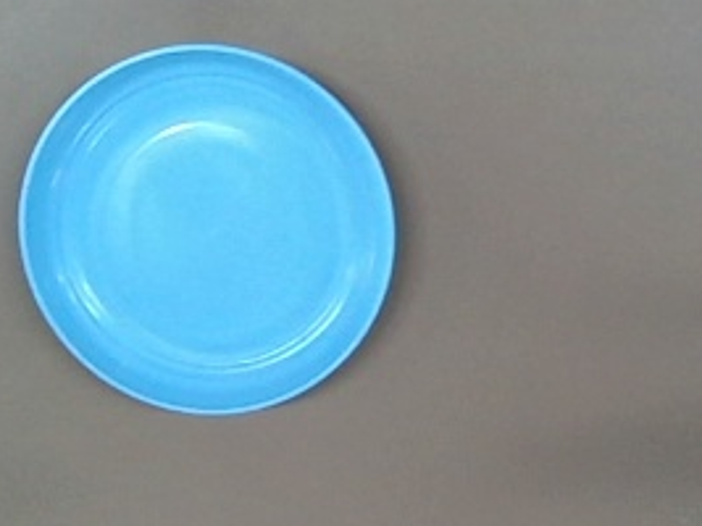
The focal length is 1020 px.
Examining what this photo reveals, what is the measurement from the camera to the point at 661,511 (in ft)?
1.930

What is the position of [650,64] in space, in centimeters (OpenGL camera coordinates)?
(16.1, 10.6, -54.7)

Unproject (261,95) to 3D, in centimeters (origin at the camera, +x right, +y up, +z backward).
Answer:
(-4.6, 8.7, -54.7)

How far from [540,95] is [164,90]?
200mm

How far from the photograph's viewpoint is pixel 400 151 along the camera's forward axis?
22.00 inches

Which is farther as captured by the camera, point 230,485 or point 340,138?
point 230,485

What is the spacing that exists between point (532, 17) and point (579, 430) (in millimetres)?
233

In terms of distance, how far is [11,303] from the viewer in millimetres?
581

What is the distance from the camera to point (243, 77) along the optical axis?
543 mm

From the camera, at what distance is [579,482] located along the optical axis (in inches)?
23.12

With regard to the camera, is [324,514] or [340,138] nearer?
[340,138]

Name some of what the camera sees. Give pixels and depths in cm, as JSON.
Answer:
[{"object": "plate", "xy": [206, 264], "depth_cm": 56.6}]

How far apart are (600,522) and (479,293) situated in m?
0.158

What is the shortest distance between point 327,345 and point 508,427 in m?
0.117

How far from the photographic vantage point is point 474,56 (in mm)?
549

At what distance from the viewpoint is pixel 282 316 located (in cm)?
57.0

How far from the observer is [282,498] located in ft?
1.957
